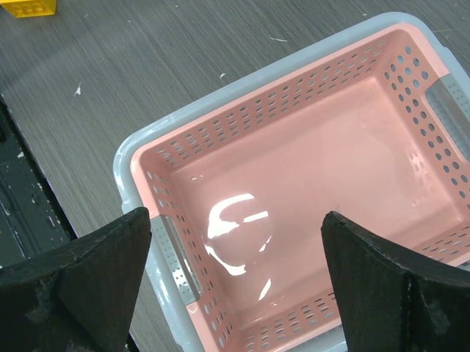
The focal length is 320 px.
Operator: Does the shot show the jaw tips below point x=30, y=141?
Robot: yes
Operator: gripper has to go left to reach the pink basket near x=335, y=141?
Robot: no
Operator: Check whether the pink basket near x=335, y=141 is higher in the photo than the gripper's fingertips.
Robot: yes
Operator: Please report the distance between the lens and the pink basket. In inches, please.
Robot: 14.6
